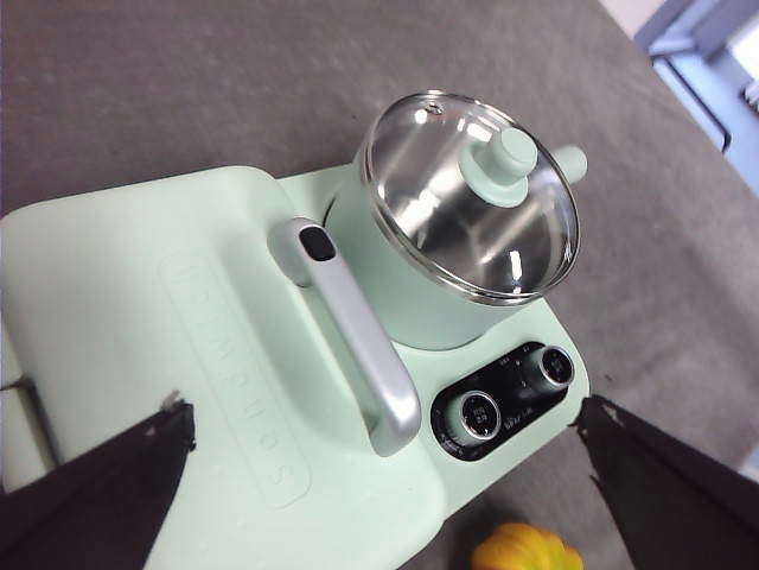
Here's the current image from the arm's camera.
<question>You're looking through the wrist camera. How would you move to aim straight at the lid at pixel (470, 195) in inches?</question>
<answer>Right: 1.9 inches / up: 0.3 inches.</answer>
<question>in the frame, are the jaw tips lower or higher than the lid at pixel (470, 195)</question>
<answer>Lower.</answer>
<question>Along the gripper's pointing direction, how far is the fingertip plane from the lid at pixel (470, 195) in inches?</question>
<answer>8.6 inches.</answer>
